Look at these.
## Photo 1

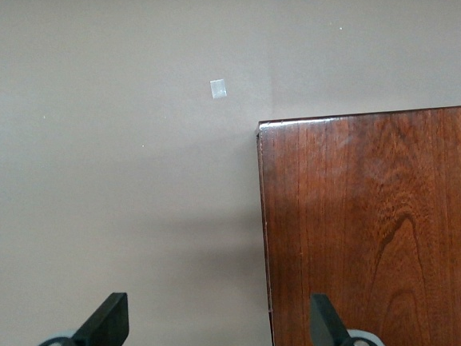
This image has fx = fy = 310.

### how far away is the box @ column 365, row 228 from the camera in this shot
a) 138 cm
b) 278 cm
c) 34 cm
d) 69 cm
c)

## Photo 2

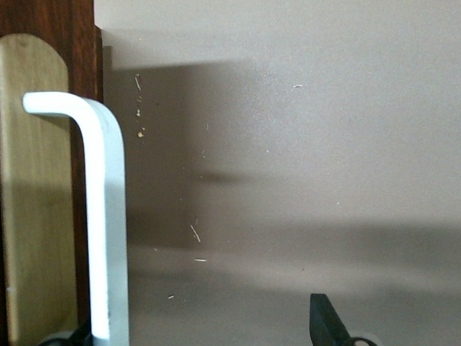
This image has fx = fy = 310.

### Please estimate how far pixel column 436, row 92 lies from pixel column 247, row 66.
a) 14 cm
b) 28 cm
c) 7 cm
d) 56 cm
a)

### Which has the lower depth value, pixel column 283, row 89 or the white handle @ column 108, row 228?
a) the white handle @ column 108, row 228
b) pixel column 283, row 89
a)

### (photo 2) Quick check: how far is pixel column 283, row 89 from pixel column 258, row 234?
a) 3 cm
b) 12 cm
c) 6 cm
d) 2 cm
b)

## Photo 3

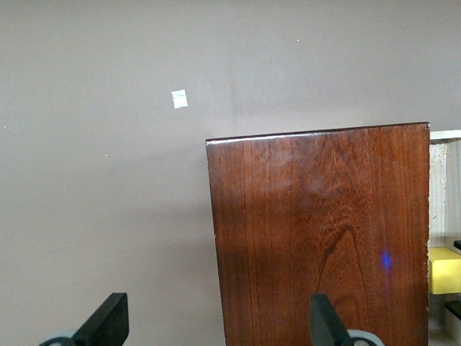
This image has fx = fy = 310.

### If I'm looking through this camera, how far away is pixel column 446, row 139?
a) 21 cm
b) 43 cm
b)

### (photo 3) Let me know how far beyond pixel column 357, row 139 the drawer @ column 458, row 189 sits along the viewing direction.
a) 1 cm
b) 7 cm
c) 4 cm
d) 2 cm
b)

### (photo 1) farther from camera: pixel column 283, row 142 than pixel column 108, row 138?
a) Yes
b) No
b)

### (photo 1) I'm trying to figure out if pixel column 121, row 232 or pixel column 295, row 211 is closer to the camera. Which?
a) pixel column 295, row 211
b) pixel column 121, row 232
a)

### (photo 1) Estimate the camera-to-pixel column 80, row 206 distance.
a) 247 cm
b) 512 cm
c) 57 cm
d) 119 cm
c)

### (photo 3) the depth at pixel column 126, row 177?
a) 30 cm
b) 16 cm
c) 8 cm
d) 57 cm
d)

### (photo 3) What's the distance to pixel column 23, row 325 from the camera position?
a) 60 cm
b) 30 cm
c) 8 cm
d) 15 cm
a)

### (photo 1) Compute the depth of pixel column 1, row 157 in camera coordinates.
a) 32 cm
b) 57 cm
b)

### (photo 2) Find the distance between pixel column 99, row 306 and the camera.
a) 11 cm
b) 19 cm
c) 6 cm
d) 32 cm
a)

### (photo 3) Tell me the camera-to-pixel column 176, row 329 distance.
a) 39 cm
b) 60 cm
b)

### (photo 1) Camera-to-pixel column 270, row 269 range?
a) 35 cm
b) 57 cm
a)

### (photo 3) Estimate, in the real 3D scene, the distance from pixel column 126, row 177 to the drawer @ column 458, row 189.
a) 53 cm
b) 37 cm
a)

